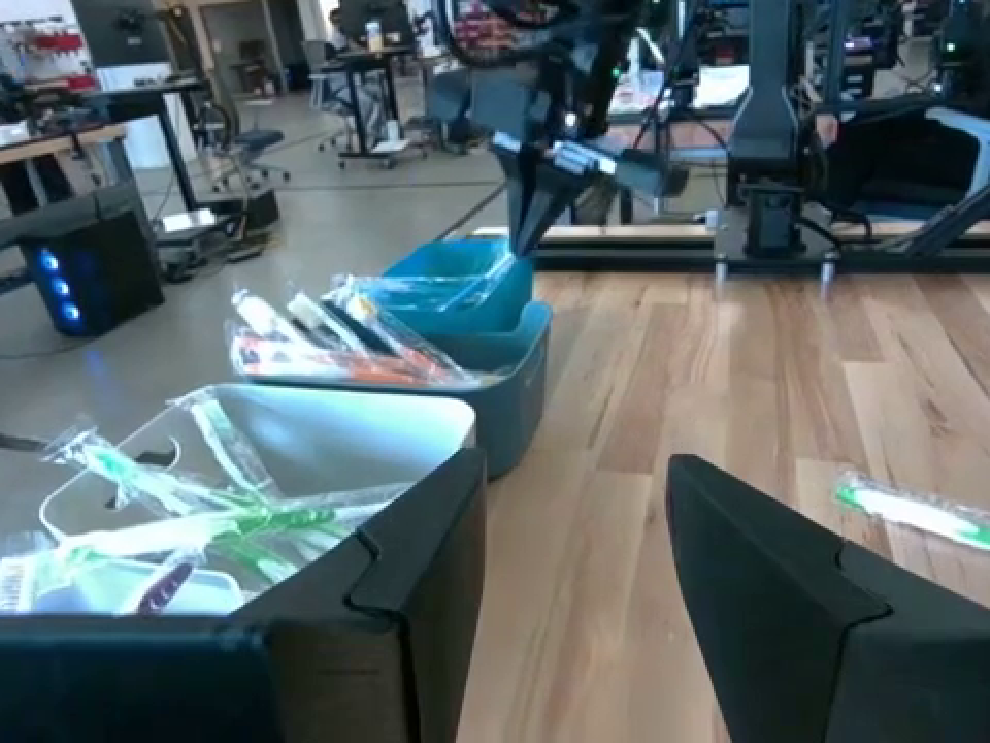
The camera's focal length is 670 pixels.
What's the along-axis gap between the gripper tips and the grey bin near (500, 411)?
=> around 288 mm
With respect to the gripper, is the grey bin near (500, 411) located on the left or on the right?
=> left
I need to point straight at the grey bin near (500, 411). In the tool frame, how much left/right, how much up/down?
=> 23 mm to the left; 107 mm down
